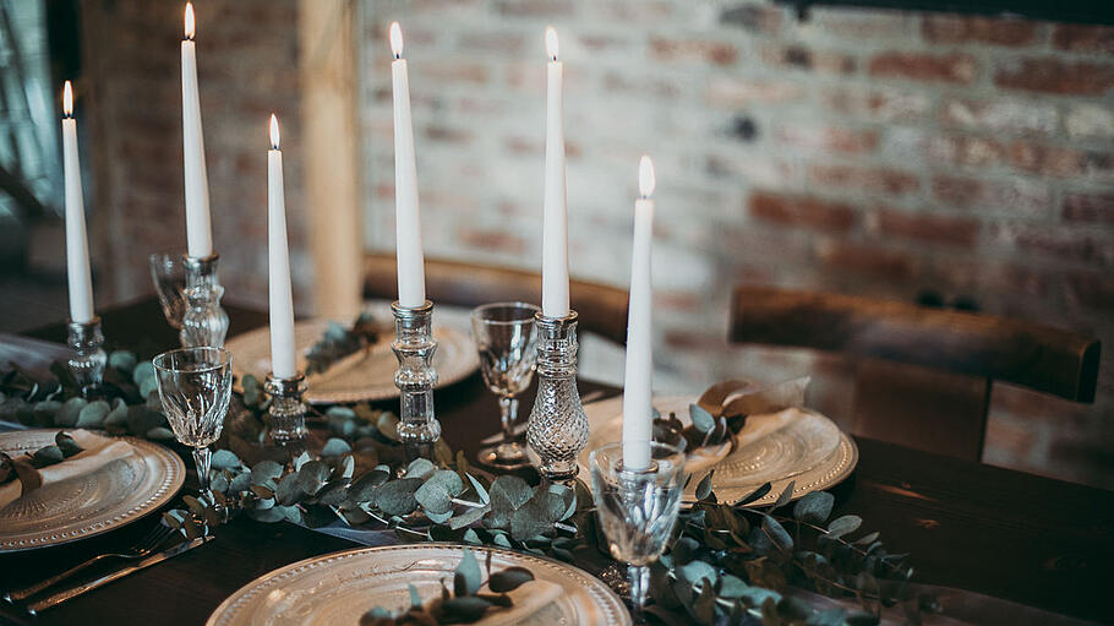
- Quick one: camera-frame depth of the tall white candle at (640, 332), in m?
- 1.31 m or so.
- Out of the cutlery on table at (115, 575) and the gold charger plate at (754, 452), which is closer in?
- The cutlery on table is nearer the lens.
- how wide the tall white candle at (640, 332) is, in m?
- I'd estimate 0.02 m.
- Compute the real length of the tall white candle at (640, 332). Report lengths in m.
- It's 0.26 m long.
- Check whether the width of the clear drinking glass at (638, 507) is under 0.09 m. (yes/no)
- yes
